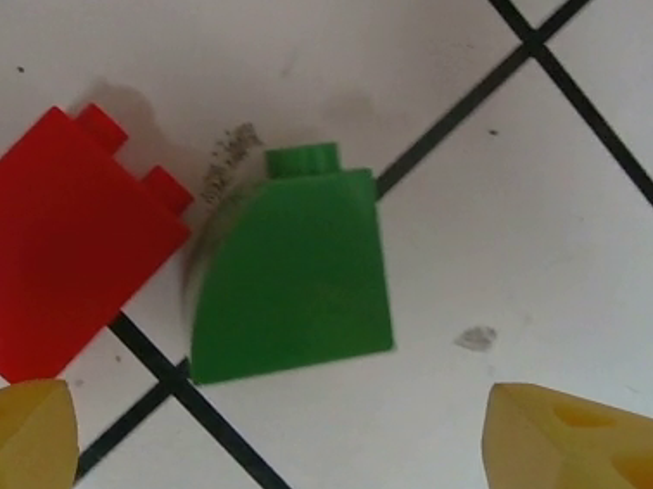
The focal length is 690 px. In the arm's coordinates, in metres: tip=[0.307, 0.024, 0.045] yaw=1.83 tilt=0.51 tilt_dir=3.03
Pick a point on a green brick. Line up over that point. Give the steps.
Green brick: at (291, 275)
Going straight down, the gripper lands at: (265, 390)
Offset right in the picture ≈ 0.004 m
Offset up in the picture ≈ 0.018 m
Picture right, in the arm's axes = (cos(yaw), sin(yaw)) = (cos(1.83), sin(1.83)) = (-0.256, 0.967)
Picture up, in the arm's axes = (-sin(yaw), cos(yaw)) = (-0.967, -0.256)
Move = offset right · picture right + offset up · picture up = 0.004 · (-0.256, 0.967) + 0.018 · (-0.967, -0.256) = (-0.018, -0.001) m
New position = tip + move = (0.307, 0.024) + (-0.018, -0.001) = (0.289, 0.023) m
Length of the move = √((-0.018)² + (-0.001)²) = 0.018 m
Lined up to begin with (within 0.02 m)? 0.018 < 0.02, so yes
